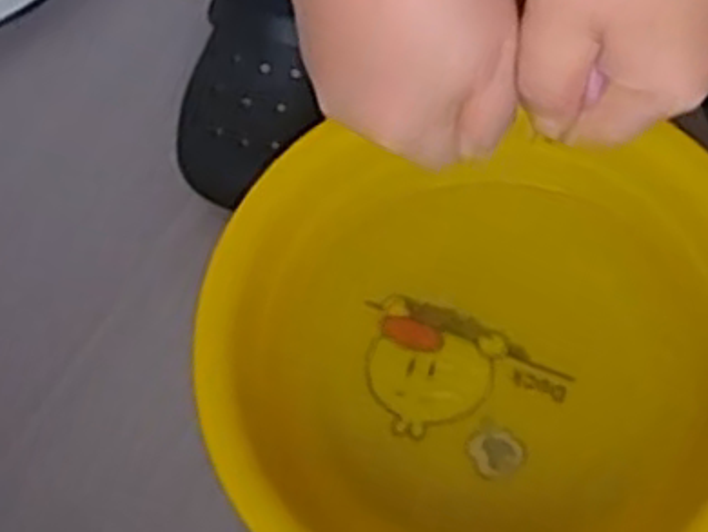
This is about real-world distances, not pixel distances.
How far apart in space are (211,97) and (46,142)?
0.381ft

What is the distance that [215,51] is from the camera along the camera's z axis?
677 millimetres

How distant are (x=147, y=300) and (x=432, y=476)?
0.198 metres

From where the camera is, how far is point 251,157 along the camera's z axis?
0.655 metres

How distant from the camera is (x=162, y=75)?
72.0 cm

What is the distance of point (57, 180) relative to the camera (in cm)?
70.7

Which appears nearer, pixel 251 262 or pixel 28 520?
pixel 251 262

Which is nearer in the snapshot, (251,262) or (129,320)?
(251,262)

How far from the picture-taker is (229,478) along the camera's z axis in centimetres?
53.7

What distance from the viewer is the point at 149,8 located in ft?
2.400

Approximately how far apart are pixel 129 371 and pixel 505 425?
0.218 m

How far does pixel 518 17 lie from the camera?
322 millimetres

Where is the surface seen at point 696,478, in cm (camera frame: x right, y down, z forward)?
(17.1, 10.6, 55.5)

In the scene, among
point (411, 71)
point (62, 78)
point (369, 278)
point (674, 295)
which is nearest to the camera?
point (411, 71)

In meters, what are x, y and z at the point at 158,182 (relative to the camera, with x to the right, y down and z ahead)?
(-0.118, -0.051, 0.701)

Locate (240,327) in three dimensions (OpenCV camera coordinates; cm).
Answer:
(-5.6, 3.1, 57.4)

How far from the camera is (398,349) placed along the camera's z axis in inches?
25.00

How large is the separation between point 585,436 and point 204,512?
0.211m

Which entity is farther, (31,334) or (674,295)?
(31,334)

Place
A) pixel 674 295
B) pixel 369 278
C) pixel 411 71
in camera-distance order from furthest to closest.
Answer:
pixel 369 278
pixel 674 295
pixel 411 71

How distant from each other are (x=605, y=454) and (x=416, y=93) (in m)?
0.323

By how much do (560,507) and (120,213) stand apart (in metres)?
0.314

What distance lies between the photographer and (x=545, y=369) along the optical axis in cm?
62.3
